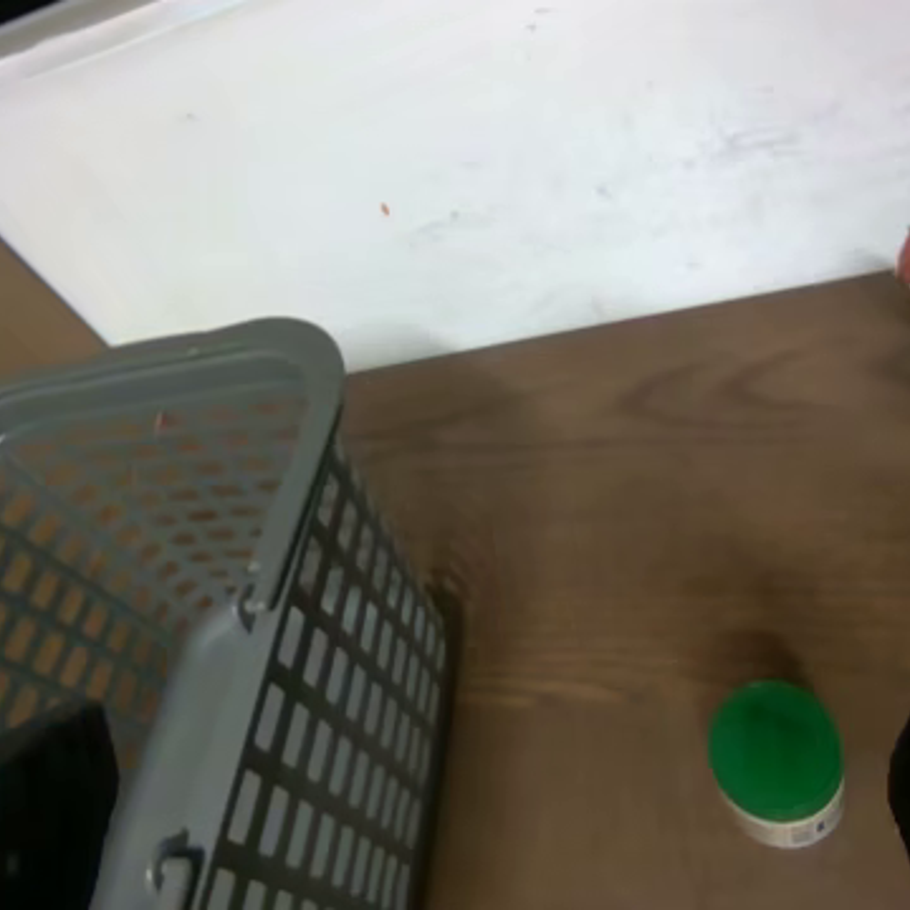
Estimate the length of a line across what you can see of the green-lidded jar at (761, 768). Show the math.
Real span: about 6.3 cm
Endpoints: (717, 779), (839, 749)
Span in pixels = sqrt((839 - 717)^2 + (779 - 749)^2) = 126 px
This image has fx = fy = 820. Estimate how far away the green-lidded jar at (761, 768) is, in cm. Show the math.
Distance from the camera = focal length * real span / span in pixels = 820 * 6.3 / 126 = 41.0 cm
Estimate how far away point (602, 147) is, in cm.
61.0
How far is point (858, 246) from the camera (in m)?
0.66
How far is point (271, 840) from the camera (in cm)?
33.3
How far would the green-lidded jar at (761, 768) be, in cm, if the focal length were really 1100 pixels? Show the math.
Distance from the camera = focal length * real span / span in pixels = 1100 * 6.3 / 126 = 55.0 cm
